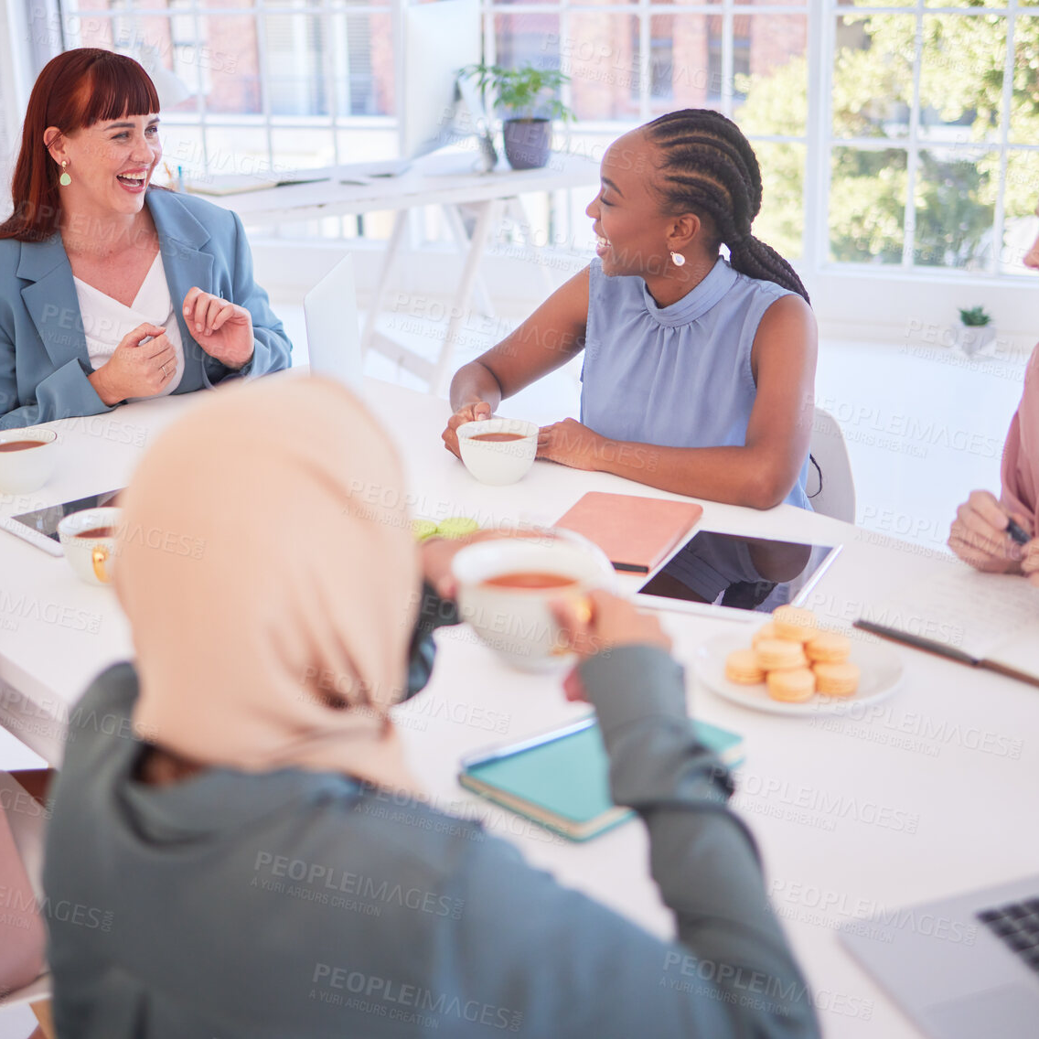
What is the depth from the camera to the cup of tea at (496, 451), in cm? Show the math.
Opposite edges: (458, 445), (538, 445)
Actual span across the view ≈ 11.2 cm
Span in pixels = 538 − 458 = 80 px
Focal length ≈ 1320 px
Depth = focal length × actual span / span in pixels = 1320 × 11.2 / 80 = 184.8 cm
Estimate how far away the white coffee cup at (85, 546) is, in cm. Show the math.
Opposite edges: (88, 508), (88, 583)
Actual span across the view ≈ 8.7 cm
Span in pixels = 583 − 508 = 75 px
Depth = focal length × actual span / span in pixels = 1320 × 8.7 / 75 = 153.1 cm
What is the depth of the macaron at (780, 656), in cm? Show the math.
Opposite edges: (756, 654), (803, 650)
Actual span across the view ≈ 4.5 cm
Span in pixels = √((803 − 756)² + (654 − 650)²) = 47 px
Depth = focal length × actual span / span in pixels = 1320 × 4.5 / 47 = 126.4 cm
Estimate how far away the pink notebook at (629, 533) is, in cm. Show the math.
Opposite edges: (555, 524), (681, 540)
Actual span across the view ≈ 16.1 cm
Span in pixels = √((681 − 555)² + (540 − 524)²) = 127 px
Depth = focal length × actual span / span in pixels = 1320 × 16.1 / 127 = 167.3 cm
